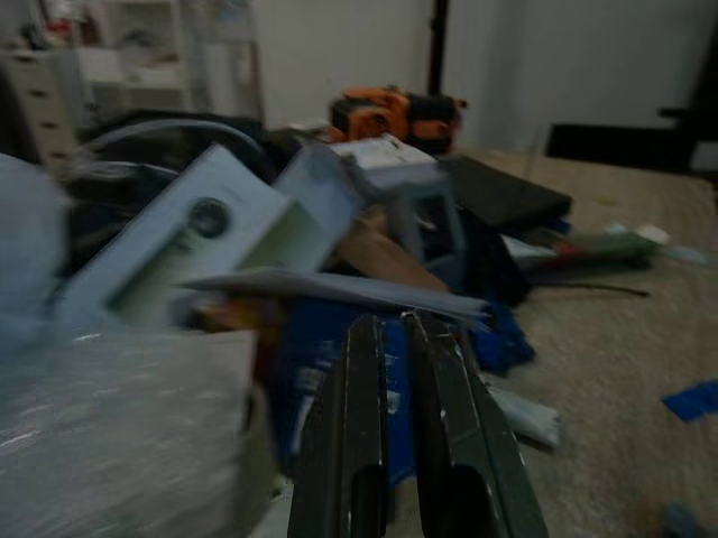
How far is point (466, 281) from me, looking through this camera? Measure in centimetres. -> Around 34.8 cm.
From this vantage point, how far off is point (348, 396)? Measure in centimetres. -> Around 7.7 cm.
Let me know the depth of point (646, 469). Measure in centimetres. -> Around 24.6 cm.
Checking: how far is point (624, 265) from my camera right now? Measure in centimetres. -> Around 43.3 cm.
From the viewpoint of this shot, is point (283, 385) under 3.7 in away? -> Nope.
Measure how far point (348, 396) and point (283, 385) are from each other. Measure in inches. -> Around 6.0 in.
